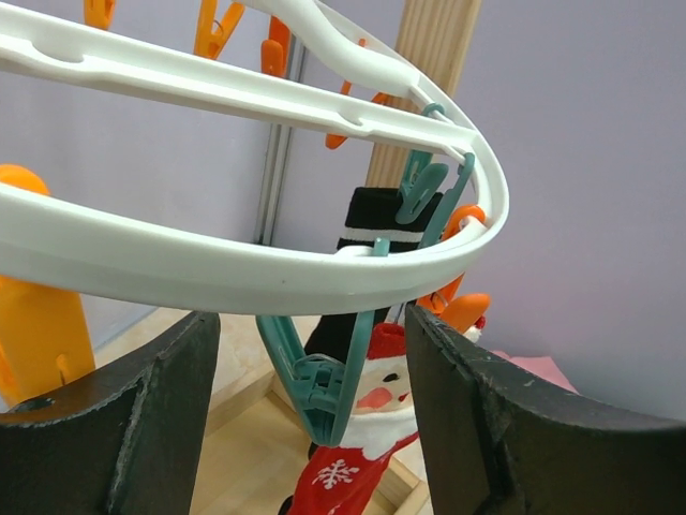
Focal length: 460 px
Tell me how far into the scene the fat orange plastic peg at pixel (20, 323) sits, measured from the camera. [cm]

8.0 cm

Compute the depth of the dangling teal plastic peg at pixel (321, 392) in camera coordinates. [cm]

14.3 cm

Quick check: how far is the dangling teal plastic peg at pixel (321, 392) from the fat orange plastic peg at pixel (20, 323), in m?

0.086 m

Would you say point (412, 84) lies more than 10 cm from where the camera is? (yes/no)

yes

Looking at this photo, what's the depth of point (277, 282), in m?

0.091 m

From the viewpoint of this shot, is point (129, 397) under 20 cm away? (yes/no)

yes

